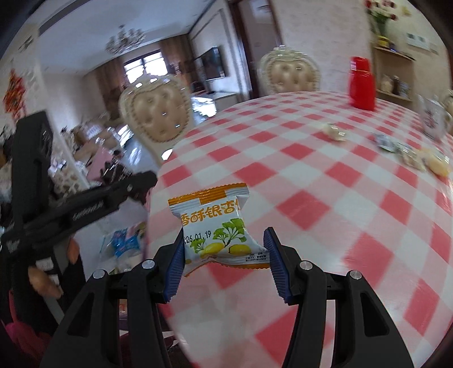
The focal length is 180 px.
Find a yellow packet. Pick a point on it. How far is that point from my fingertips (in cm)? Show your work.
Where the fingertips would meet: at (228, 236), depth ≈ 12.9 cm
Yellow packet: at (216, 234), depth ≈ 10.4 cm
Ahead = object depth − fingertip depth = 10.4 − 12.9 = -2.5 cm
Right of the fingertips ≈ -0.8 cm
Down from the fingertips ≈ -0.8 cm
Straight-line distance = √(ahead² + right² + down²) = √((-2.5)² + (-0.8)² + (-0.8)²) = 2.7 cm
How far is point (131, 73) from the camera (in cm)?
360.0
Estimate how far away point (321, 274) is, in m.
0.067
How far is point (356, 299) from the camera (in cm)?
4.7
